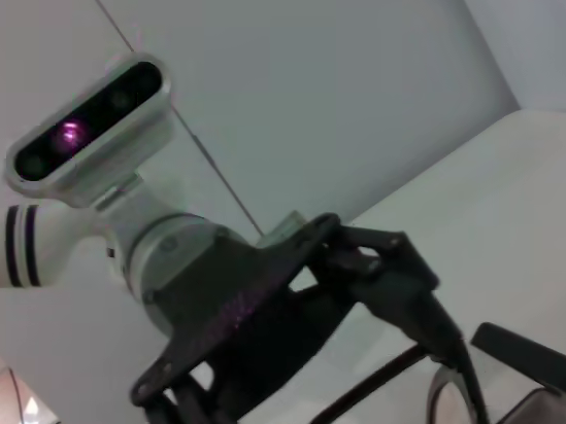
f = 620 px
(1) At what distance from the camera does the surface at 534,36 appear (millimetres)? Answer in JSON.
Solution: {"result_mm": 669}
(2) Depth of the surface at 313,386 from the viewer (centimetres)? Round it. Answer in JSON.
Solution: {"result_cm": 51}
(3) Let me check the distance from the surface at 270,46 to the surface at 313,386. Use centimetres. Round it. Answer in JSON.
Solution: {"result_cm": 38}
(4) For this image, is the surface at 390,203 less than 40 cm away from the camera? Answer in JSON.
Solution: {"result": false}
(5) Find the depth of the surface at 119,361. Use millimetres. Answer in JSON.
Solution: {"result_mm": 767}
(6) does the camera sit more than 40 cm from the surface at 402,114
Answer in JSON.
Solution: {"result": true}
